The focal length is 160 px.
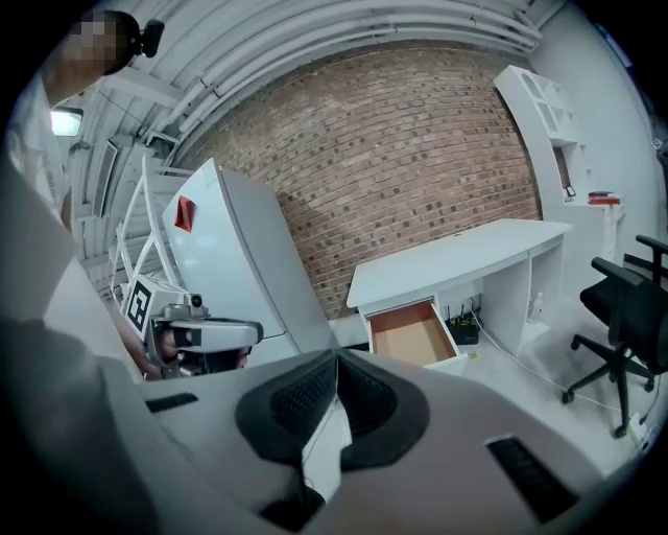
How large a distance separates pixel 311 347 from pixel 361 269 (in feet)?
1.865

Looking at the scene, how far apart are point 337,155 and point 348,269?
819 mm

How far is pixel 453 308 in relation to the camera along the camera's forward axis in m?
1.030

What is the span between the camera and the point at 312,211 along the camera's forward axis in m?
1.087

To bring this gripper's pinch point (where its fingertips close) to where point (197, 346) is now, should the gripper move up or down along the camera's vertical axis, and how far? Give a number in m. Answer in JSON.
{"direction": "down", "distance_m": 0.031}

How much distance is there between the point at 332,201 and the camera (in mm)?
1048

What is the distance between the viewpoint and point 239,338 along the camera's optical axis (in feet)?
0.483

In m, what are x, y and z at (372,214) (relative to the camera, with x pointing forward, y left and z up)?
(1.033, -0.235, 0.374)

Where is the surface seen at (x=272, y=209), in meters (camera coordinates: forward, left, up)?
(0.934, 0.414, 0.384)

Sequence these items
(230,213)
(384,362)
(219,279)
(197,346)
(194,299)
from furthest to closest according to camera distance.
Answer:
(219,279) > (230,213) > (194,299) > (197,346) > (384,362)

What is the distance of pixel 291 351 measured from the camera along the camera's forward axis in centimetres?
69.1

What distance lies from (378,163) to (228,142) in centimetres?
132.1

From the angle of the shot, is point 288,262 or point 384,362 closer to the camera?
point 384,362

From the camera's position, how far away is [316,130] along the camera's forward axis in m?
0.918

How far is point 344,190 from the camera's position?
101.6 cm

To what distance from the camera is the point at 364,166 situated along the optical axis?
0.952m

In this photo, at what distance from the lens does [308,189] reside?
104.9 cm

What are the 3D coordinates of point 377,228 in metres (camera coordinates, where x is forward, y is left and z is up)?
(1.053, -0.273, 0.284)

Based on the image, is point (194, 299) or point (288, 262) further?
point (288, 262)

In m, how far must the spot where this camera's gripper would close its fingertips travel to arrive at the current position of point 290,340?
0.692

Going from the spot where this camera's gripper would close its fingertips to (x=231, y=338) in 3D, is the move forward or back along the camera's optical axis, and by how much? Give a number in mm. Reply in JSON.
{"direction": "forward", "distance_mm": 37}

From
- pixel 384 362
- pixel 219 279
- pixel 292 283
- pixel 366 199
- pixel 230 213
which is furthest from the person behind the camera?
pixel 366 199

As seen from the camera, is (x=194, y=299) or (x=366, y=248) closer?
(x=194, y=299)

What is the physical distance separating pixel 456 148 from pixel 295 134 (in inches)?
46.38

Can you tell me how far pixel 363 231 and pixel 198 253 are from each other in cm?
97.8

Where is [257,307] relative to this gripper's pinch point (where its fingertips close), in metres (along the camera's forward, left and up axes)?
(0.532, 0.345, -0.114)

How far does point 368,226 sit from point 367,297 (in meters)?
0.630
